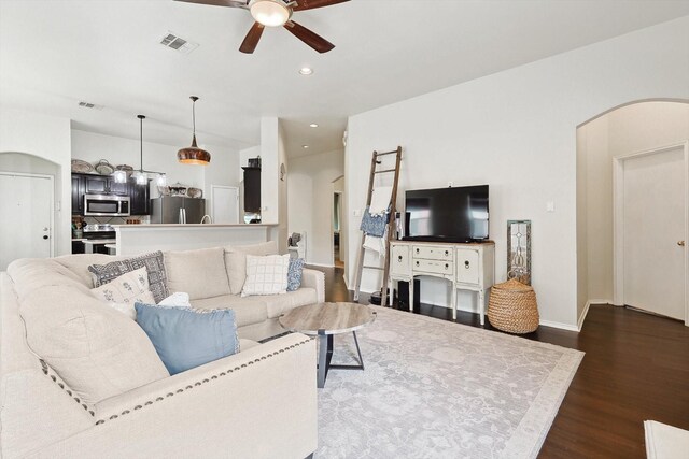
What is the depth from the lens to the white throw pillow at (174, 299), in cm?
162.5
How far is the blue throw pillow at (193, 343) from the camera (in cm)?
120.9
